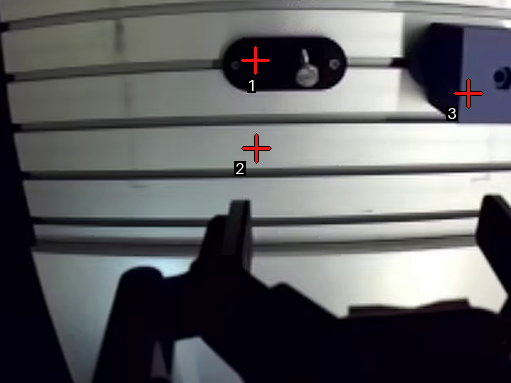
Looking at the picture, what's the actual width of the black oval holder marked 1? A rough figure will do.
5 centimetres

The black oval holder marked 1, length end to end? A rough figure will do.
11 centimetres

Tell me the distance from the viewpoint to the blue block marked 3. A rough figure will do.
34 centimetres

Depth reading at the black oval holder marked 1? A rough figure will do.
39 centimetres

